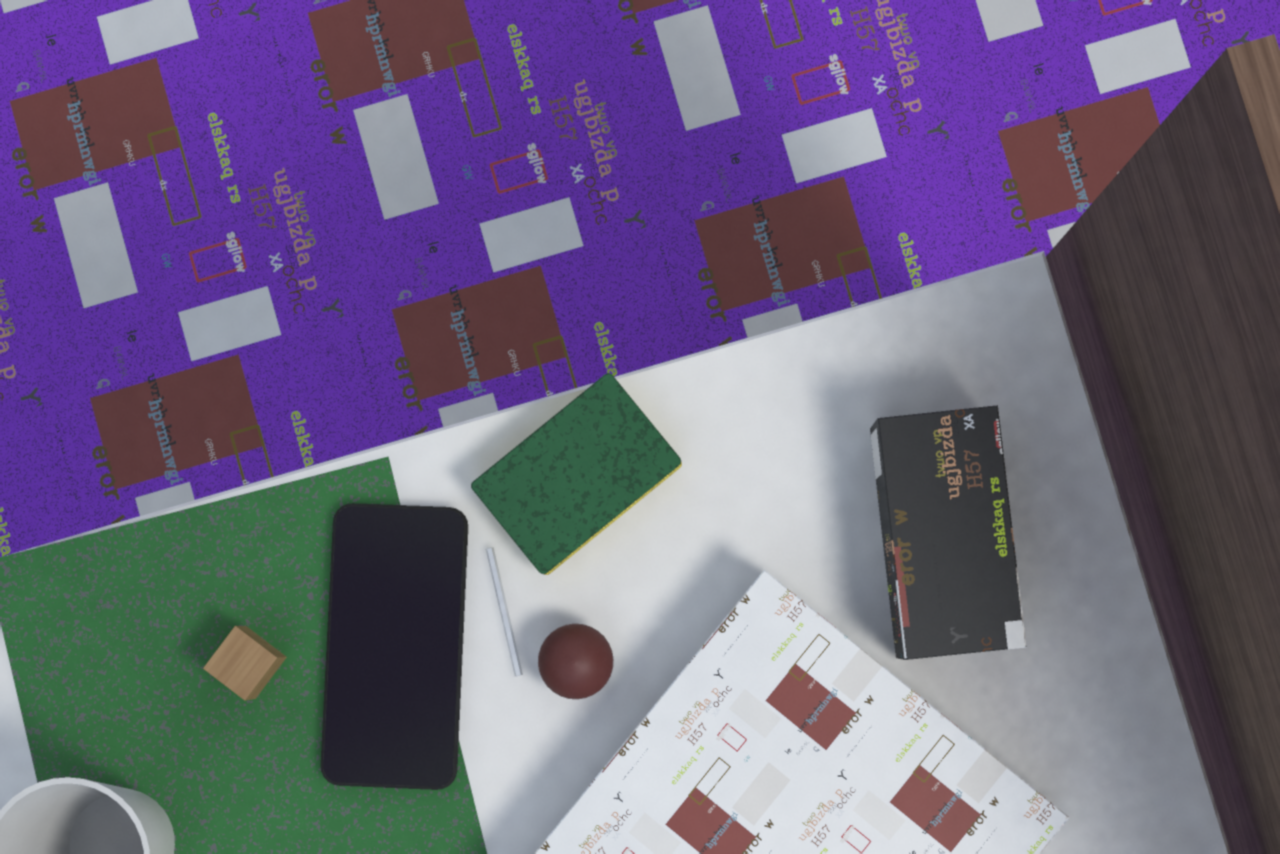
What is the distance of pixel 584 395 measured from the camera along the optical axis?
4.379ft

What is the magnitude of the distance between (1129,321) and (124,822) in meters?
0.632

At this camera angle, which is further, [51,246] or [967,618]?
[51,246]

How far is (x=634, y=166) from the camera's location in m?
2.105

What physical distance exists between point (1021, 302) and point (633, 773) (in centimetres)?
35.0

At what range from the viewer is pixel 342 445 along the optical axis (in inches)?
82.44

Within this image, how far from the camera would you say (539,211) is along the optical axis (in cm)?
210.5

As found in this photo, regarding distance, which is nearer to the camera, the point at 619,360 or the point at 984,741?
the point at 984,741

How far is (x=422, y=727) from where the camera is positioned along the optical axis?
52.82 inches

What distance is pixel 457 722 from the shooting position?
4.403 ft

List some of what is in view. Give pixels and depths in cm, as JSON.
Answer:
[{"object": "cube", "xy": [245, 662], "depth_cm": 132.7}, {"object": "sponge", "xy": [576, 474], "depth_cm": 133.1}]

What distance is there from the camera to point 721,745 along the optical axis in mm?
1293

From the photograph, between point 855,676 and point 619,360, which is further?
point 619,360

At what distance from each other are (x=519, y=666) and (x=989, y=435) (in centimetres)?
29.8

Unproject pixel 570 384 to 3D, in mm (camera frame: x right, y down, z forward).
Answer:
(-62, -38, 2091)

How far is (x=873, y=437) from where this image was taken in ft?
4.374

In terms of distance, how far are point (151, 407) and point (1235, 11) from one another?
1028mm

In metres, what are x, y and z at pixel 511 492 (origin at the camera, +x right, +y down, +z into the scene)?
(-0.073, 0.037, 1.332)
